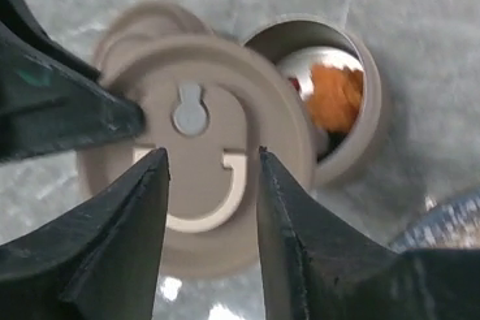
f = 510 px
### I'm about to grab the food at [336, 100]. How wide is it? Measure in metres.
0.031 m or so.

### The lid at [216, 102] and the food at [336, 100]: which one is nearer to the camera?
The lid, by the look of it.

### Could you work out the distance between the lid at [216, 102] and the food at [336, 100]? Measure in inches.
I get 3.8 in.

